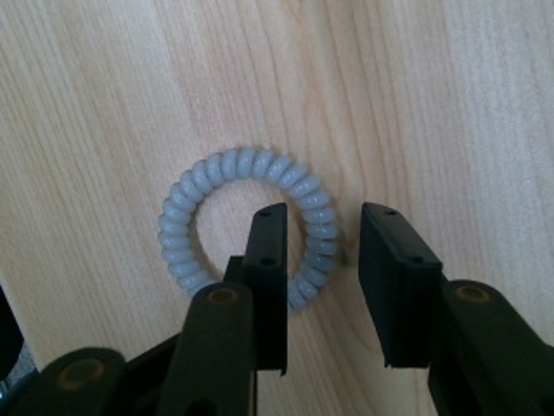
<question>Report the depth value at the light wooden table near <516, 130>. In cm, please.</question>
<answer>Around 10.1 cm</answer>
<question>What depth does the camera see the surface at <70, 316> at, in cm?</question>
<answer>Around 13.3 cm</answer>
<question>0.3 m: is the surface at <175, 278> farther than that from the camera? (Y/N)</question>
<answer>N</answer>
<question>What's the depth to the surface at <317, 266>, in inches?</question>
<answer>Around 4.4 in</answer>
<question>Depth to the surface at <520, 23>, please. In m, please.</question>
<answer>Around 0.096 m</answer>
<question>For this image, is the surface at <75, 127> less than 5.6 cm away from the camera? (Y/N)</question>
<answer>N</answer>
